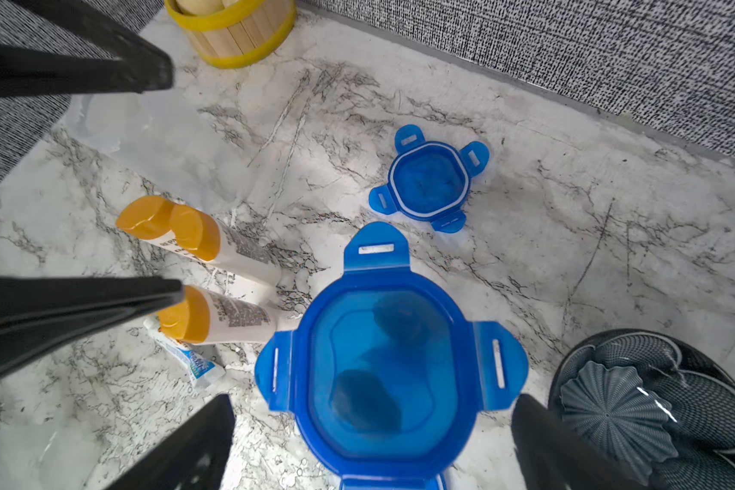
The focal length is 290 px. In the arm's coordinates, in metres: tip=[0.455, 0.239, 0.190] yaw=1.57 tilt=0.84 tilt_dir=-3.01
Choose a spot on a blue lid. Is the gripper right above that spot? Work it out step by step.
Blue lid: pixel (387, 370)
Going straight down, the gripper lands at: (388, 402)
Error right in the image ~ 0.000 m
Error up in the image ~ 0.013 m
Image right, in the arm's axes = (cos(yaw), sin(yaw)) = (cos(1.57), sin(1.57)) = (0.001, 1.000)
Image up, in the arm's axes = (-sin(yaw), cos(yaw)) = (-1.000, 0.001)
Move = error right * image right + error up * image up = 0.000 * (0.001, 1.000) + 0.013 * (-1.000, 0.001) = (-0.013, 0.000) m
Target = tip + move = (0.455, 0.239) + (-0.013, 0.000) = (0.442, 0.239) m
Distance to move = sqrt((-0.013)**2 + 0.000**2) = 0.013 m
Lined up (within 0.02 m)? 0.013 < 0.02, so yes
